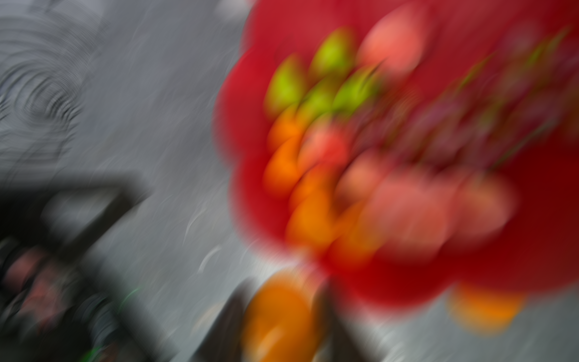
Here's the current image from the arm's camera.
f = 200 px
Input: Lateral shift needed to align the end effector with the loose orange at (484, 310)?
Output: Right 12.5 cm
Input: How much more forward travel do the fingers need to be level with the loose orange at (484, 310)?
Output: 1.4 cm
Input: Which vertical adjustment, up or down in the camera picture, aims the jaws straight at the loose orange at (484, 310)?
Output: Down
